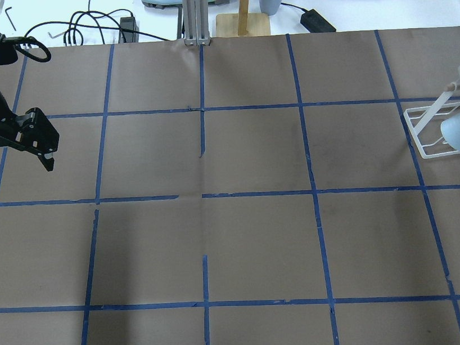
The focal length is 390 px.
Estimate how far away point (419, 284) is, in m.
0.777
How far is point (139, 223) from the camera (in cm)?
86.6
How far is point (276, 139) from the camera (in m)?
0.935
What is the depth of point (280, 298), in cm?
78.2
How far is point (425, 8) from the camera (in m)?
1.179
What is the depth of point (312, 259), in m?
0.811
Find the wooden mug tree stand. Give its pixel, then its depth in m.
(243, 23), 1.142 m
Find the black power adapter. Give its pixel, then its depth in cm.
(314, 22), 115.7 cm
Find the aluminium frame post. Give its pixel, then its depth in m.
(195, 13), 0.972 m
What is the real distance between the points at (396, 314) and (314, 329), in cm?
16.3
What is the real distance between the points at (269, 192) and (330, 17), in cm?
66.4
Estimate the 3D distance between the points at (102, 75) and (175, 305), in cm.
63.6
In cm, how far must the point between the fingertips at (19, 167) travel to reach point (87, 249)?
31.3
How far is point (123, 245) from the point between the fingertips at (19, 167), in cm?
32.3
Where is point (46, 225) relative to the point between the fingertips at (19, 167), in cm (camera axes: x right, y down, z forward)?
-7.5, 10.1, 30.0
